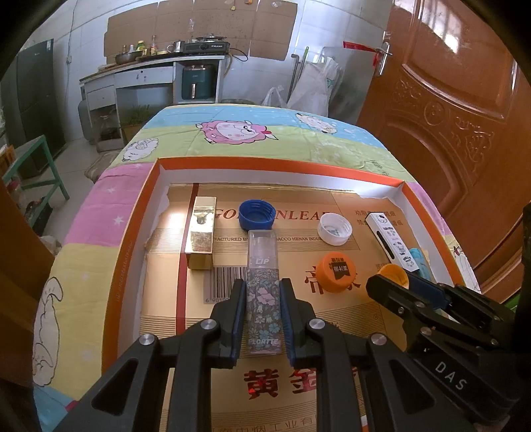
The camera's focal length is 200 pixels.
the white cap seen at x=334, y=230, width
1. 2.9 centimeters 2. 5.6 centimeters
1
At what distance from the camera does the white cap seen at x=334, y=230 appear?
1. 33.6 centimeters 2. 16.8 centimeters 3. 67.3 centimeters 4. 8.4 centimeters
2
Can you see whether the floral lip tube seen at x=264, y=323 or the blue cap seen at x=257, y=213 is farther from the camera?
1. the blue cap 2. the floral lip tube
1
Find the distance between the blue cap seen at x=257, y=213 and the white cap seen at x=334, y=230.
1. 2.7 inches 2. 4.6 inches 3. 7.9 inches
1
